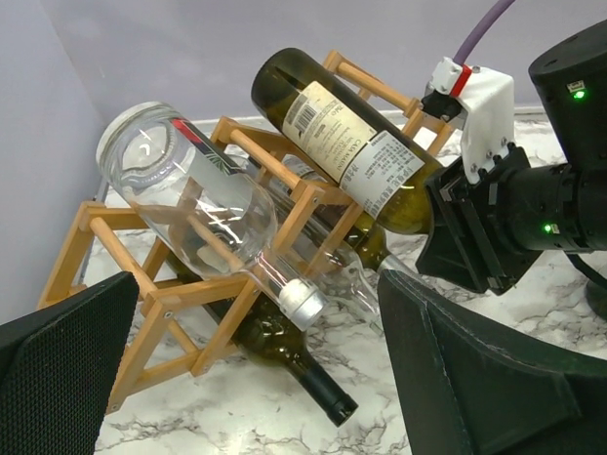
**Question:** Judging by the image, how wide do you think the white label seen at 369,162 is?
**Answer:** 56 millimeters

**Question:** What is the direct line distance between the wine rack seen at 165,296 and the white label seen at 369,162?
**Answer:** 196 millimeters

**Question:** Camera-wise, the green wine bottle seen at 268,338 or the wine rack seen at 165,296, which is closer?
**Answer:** The wine rack

